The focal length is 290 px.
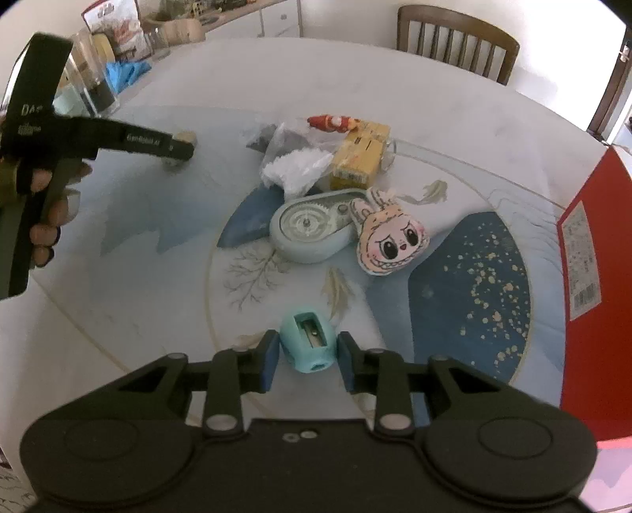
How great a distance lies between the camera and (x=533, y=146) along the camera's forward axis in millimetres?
268

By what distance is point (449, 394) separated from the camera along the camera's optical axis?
0.215 ft

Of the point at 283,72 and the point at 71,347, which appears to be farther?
the point at 283,72

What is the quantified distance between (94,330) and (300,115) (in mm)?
293

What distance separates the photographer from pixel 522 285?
0.18 metres

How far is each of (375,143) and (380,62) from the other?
0.28m

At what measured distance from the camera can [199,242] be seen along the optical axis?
21.7 cm

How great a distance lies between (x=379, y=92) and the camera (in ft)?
1.04

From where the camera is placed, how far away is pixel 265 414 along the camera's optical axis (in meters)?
0.15

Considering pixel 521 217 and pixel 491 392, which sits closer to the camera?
pixel 491 392

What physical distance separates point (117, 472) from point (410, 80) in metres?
0.47

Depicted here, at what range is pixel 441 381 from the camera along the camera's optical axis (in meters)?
0.07

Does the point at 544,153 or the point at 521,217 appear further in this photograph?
the point at 544,153

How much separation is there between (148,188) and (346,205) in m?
0.20

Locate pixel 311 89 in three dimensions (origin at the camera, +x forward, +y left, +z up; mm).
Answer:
(327, -2, 230)

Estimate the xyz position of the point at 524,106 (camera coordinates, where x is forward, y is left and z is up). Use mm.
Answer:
(321, -343, 261)

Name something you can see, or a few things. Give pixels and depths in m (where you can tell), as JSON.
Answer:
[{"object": "pale-blue correction tape dispenser", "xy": [310, 229], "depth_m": 0.198}, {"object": "crinkled clear plastic bag", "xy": [294, 168]}, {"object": "rounded turquoise pencil sharpener", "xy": [309, 344], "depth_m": 0.134}, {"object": "yellow box", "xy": [358, 156], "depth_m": 0.210}, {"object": "red figurine", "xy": [332, 122], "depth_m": 0.222}, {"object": "flat bunny-faced charm", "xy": [391, 237], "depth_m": 0.177}]

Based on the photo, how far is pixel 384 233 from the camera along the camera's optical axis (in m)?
0.18
